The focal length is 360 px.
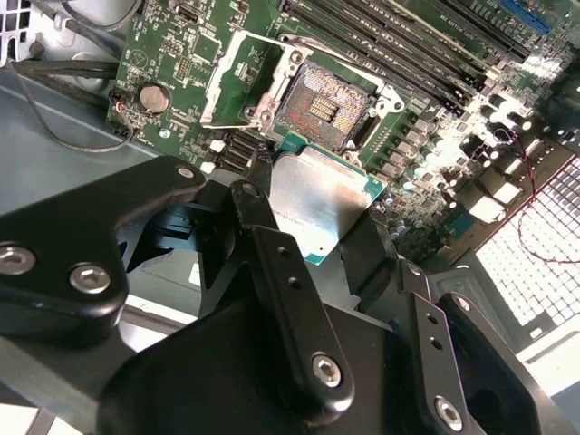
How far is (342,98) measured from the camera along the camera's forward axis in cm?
25.9

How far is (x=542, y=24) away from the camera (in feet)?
0.76

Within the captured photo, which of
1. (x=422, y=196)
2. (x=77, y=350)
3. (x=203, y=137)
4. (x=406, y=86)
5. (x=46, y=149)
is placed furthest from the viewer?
(x=422, y=196)

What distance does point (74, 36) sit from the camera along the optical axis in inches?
10.08

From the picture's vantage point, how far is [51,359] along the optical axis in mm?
57

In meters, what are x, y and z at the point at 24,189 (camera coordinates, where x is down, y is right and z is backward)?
(-0.014, -0.149, -0.199)

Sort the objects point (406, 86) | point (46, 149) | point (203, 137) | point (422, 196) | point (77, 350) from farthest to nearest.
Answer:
point (422, 196), point (203, 137), point (406, 86), point (46, 149), point (77, 350)

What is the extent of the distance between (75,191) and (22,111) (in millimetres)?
223

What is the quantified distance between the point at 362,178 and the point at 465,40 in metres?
0.16

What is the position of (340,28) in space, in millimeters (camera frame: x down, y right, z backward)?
(-123, 34, -234)

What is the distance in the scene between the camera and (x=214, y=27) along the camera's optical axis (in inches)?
9.33

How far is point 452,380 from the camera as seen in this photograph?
0.254 feet

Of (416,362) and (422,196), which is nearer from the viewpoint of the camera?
(416,362)

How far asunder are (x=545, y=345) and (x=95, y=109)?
350 millimetres

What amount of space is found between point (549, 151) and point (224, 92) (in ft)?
0.81

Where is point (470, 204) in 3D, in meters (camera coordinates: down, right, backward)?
(-0.009, 0.145, -0.284)

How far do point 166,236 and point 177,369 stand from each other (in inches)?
2.09

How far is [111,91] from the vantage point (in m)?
0.25

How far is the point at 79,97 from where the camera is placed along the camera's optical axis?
278 millimetres

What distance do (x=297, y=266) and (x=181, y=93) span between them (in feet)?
0.72

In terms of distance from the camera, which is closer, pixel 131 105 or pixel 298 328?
pixel 298 328

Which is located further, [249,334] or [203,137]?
[203,137]

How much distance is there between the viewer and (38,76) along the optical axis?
0.27m
